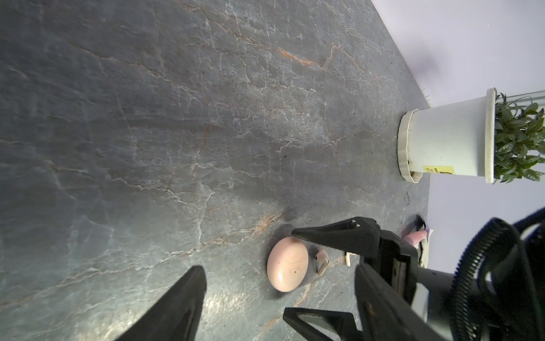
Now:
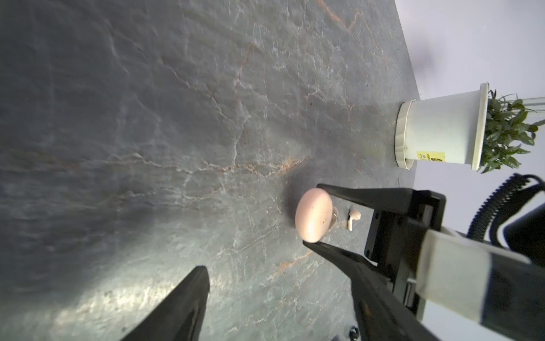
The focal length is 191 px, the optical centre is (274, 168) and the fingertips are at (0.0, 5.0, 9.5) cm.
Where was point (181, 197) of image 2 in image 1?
[143, 293]
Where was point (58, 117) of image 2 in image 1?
[9, 262]
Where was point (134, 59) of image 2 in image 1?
[80, 184]
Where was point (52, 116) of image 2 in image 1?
[3, 263]
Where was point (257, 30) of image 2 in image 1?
[212, 109]
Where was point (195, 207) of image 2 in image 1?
[160, 297]
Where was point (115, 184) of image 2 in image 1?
[71, 302]
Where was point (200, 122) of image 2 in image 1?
[157, 217]
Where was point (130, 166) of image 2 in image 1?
[85, 282]
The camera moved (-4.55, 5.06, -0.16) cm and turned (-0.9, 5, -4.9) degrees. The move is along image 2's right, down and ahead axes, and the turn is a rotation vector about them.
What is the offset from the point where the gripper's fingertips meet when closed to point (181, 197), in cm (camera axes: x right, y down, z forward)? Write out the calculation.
Match in image 1: (143, 293)
Lens distortion: small
With the camera's turn undone = (143, 293) rotated by (0.9, -5, 4.9) degrees = (107, 284)
Disparity in y = 284 - 197 = 87 px
Pixels from centre = 284 - 168 = 116 px
Depth = (focal length * move down - pixels from centre * move ahead) / disparity = (191 * 5.06 - 116 * (-0.16)) / 87 = (966.46 - (-18.56)) / 87 = 985.02 / 87 = 11.3 cm
Right of the camera = (x - centre x) * depth / focal length = (181 - 274) * 11.3 / 191 = -5.5 cm
Down from the camera = (y - centre y) * depth / focal length = (197 - 168) * 11.3 / 191 = 1.7 cm
Offset = (right, down, depth) - fingertips = (-5.5, 1.7, 11.3) - (0.0, 5.0, 9.5) = (-5.5, -3.3, 1.8) cm
Would closing now pinch that exact spot? no
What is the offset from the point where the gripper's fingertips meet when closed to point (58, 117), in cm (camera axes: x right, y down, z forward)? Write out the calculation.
Match in image 1: (9, 262)
Lens distortion: small
With the camera's turn undone = (9, 262) rotated by (0.9, -5, 4.9) degrees = (-53, 245)
Disparity in y = 245 - 117 = 128 px
Pixels from centre = 245 - 168 = 77 px
Depth = (focal length * move down - pixels from centre * move ahead) / disparity = (191 * 5.06 - 77 * (-0.16)) / 128 = (966.46 - (-12.32)) / 128 = 978.78 / 128 = 7.6 cm
Right of the camera ~ -8.7 cm
Down from the camera ~ -1.9 cm
Offset = (right, down, depth) - fingertips = (-8.7, -1.9, 7.6) - (0.0, 5.0, 9.5) = (-8.7, -6.9, -1.9) cm
Would closing now pinch that exact spot? no
